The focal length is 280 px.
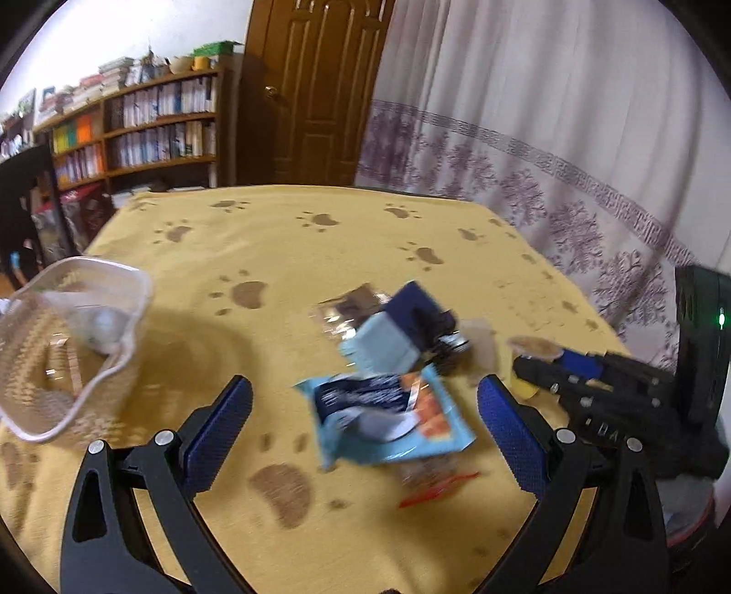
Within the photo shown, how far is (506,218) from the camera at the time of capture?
751mm

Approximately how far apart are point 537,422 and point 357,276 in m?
0.273

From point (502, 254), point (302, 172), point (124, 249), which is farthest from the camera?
point (302, 172)

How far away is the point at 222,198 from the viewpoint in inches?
16.79

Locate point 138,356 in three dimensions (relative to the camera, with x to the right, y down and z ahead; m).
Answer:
(-0.185, 0.047, 0.172)

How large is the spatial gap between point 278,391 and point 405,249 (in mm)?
272

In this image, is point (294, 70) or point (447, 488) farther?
point (294, 70)

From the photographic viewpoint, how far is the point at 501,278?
38.5 cm

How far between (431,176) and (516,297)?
91.8cm

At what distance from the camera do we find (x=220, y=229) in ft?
1.153

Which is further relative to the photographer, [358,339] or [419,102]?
[419,102]

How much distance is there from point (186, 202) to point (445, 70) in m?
1.062

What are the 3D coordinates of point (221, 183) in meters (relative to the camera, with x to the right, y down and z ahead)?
(-0.847, -0.688, 1.423)

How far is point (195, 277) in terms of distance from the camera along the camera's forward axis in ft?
0.897

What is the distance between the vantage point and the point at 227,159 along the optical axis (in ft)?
4.596

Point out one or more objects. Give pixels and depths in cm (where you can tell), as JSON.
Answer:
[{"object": "light-blue snack bag", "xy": [389, 416], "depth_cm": 15.6}, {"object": "white basket", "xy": [69, 347]}, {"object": "curtain", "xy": [548, 137], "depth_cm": 49.0}, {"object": "dark-blue packet", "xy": [411, 304], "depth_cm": 25.9}]

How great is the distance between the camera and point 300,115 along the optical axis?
140.2 centimetres

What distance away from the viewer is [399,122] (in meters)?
1.198
